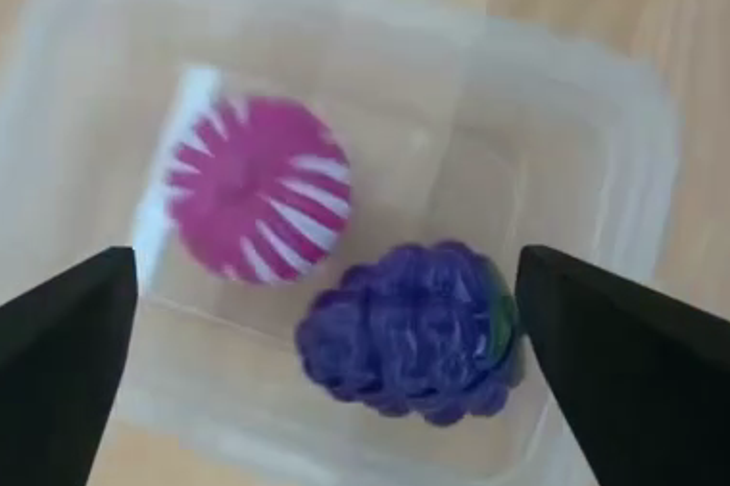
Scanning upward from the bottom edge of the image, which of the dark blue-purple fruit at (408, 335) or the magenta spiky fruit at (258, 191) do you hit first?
the dark blue-purple fruit
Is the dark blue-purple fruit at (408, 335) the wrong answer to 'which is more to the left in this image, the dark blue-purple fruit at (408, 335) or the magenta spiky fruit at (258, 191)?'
yes
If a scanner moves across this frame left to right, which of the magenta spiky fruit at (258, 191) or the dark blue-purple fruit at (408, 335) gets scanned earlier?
the magenta spiky fruit
